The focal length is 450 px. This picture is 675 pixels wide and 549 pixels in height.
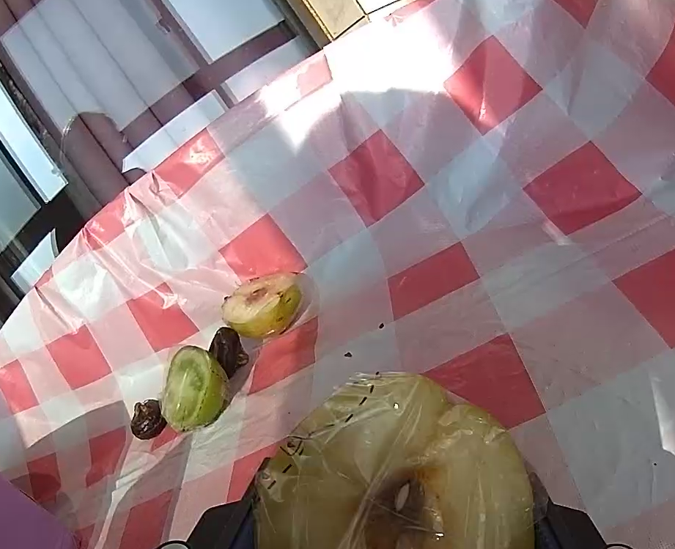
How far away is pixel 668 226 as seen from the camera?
0.623 ft

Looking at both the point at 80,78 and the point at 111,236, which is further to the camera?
the point at 80,78

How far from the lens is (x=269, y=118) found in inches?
12.98

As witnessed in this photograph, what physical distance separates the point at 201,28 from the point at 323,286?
46.6 centimetres

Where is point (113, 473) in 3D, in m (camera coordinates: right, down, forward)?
(-0.206, 0.165, 0.339)

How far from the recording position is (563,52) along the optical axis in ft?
0.834

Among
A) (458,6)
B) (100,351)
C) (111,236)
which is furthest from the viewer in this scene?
(100,351)

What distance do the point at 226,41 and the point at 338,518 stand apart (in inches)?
25.33

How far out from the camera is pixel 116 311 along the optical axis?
1.237 feet

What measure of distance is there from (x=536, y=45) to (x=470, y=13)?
0.054m

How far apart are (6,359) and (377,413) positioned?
48.0 cm

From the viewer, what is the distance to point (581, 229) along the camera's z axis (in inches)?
9.10

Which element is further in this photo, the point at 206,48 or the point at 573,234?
the point at 206,48

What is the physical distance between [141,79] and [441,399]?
0.688 meters

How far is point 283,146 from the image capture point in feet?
1.104

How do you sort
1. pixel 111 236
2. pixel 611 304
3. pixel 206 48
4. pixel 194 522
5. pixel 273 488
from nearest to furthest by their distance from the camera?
pixel 273 488 → pixel 611 304 → pixel 194 522 → pixel 111 236 → pixel 206 48

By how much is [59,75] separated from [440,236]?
2.154 feet

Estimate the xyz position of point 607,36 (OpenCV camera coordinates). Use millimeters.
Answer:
(155, -157, 215)

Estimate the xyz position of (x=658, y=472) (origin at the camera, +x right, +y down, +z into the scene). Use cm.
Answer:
(9.9, 5.8, 10.4)

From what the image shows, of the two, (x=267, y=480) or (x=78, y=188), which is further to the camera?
(x=78, y=188)

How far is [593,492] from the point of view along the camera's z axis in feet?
0.374

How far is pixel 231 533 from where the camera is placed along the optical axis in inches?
3.23

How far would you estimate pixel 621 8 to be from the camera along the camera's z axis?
0.649 ft
